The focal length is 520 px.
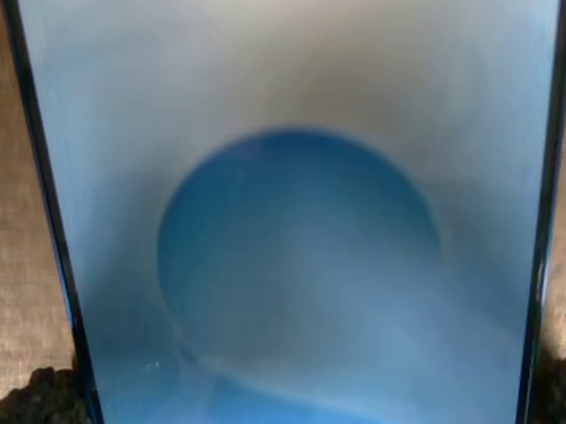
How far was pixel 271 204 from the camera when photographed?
78 millimetres

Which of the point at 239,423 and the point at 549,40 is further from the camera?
the point at 239,423

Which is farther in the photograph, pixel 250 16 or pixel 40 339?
pixel 40 339

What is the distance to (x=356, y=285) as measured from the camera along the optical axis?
0.081 metres

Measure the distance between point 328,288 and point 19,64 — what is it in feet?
0.185

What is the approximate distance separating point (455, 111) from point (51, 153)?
0.060 meters

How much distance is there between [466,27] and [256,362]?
0.061 metres

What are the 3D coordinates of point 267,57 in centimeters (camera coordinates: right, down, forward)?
(-0.2, -2.1, 7.2)

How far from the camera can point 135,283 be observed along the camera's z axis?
8.5 centimetres

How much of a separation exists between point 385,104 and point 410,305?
0.032 metres

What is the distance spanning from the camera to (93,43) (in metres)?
0.074

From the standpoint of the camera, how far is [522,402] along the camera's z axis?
0.088 m

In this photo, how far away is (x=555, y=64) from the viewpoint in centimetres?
7.0

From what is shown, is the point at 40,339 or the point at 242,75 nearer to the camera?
the point at 242,75

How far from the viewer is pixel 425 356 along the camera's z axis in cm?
8.5

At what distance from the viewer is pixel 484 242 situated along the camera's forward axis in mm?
78

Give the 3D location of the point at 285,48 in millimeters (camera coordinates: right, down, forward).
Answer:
(0, -22, 71)

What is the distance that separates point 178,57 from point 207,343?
45mm

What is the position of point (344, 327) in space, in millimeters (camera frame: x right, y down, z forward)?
(10, 19, 84)

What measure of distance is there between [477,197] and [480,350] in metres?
0.027

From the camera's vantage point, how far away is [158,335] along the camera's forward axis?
8.7cm
